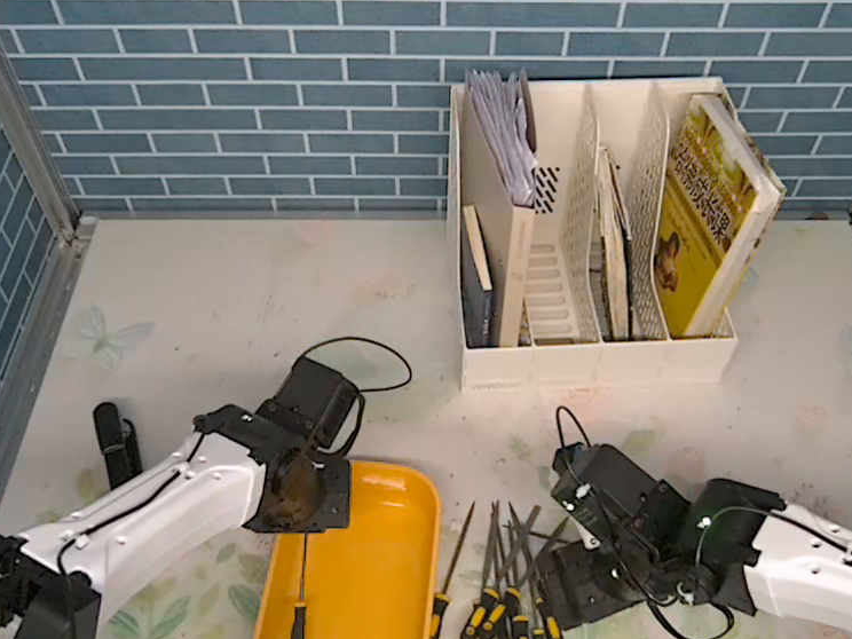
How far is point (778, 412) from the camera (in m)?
1.04
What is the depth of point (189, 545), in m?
0.56
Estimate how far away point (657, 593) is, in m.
0.66
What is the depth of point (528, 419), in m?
1.02
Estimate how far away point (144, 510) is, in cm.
52.4
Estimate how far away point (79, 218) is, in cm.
125.9
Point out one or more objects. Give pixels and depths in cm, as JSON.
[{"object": "white file organizer rack", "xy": [588, 247], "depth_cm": 103.2}, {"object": "yellow book in rack", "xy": [722, 198], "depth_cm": 94.1}, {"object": "black book in rack", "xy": [481, 306], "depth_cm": 93.3}]
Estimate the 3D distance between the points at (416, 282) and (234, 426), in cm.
53.6
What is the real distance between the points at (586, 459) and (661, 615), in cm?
15.2
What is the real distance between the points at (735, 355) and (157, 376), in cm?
71.1
